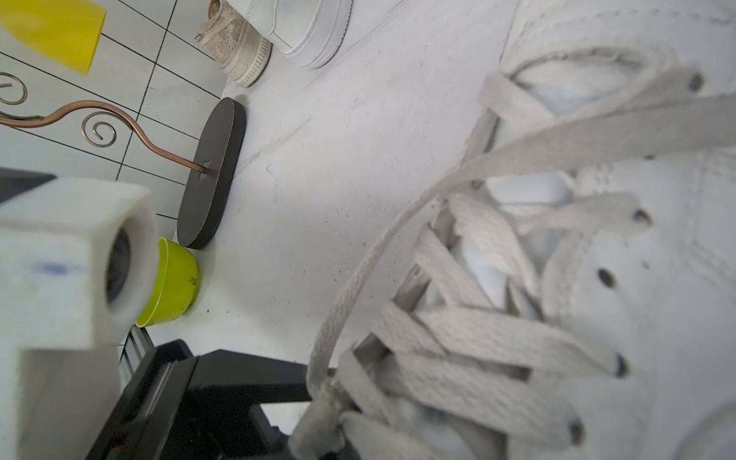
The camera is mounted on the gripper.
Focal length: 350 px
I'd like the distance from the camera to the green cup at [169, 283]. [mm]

I'd say 458 mm.

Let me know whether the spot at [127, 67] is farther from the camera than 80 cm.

no

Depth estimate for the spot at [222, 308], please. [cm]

Depth: 43.2 cm.

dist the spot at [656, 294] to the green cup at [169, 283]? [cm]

Approximately 50.6 cm.

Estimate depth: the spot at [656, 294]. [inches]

It's 2.3 in away.

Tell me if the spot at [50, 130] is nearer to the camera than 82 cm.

yes

